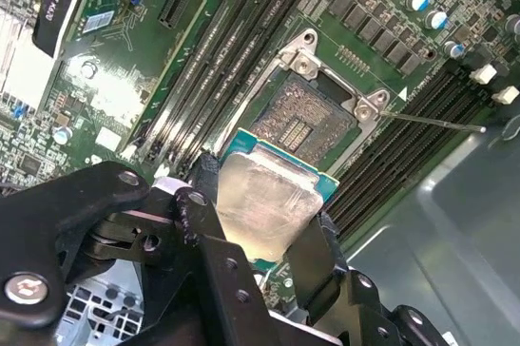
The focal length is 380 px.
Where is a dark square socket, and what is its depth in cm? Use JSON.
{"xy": [308, 115], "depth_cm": 22.5}
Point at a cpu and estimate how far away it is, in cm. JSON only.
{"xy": [268, 205], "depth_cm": 14.6}
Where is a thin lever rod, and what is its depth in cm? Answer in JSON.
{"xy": [436, 123], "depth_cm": 22.6}
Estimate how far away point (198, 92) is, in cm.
21.8
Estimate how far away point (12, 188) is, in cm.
25.6
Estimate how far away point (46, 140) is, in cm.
23.7
